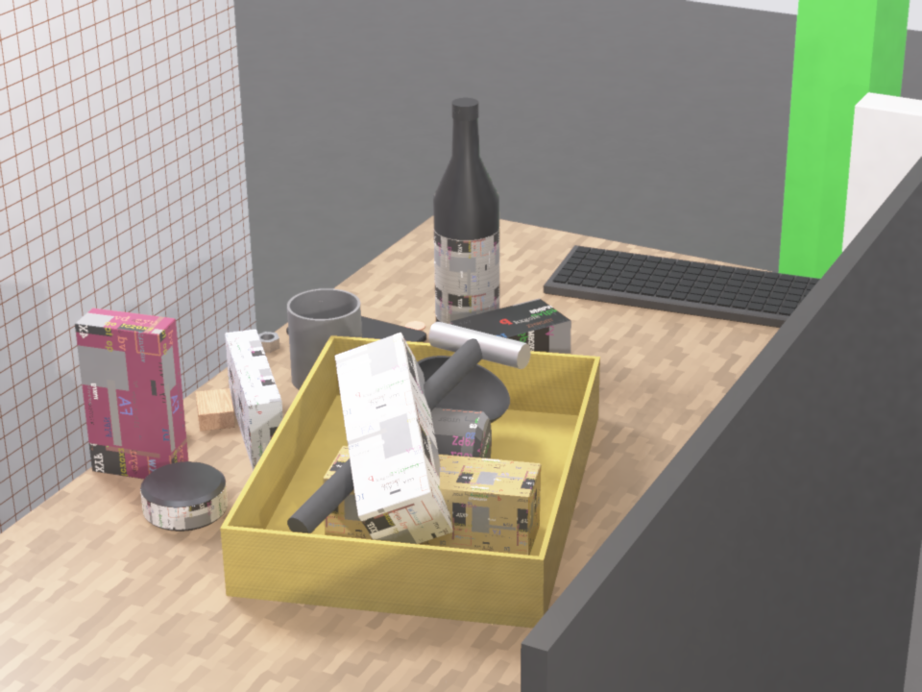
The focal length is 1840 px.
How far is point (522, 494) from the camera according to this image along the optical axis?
1731 millimetres

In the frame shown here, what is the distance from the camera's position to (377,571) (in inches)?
66.01

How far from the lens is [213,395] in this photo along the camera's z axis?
2.032 meters

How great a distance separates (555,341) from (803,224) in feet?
6.485

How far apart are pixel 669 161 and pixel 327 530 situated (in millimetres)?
3466

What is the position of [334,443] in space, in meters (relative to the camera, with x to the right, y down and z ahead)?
(-0.135, 0.104, 1.970)

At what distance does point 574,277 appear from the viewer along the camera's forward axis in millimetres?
2309

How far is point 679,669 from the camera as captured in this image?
5.029 ft

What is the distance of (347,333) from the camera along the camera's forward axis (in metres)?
2.048

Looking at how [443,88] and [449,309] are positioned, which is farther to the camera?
[443,88]

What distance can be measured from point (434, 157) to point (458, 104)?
3.128 m

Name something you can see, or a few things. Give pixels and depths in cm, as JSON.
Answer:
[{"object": "keyboard", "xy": [679, 285], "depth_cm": 228.0}, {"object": "block", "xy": [215, 409], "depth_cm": 200.3}]

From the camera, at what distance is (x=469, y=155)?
205.9 centimetres

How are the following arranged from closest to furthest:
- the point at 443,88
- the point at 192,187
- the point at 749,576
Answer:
1. the point at 749,576
2. the point at 192,187
3. the point at 443,88

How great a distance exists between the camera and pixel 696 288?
7.454ft

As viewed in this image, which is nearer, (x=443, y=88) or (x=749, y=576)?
(x=749, y=576)

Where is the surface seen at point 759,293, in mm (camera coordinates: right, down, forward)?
(366, -64, 2257)

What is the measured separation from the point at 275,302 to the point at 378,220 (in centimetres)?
53.3
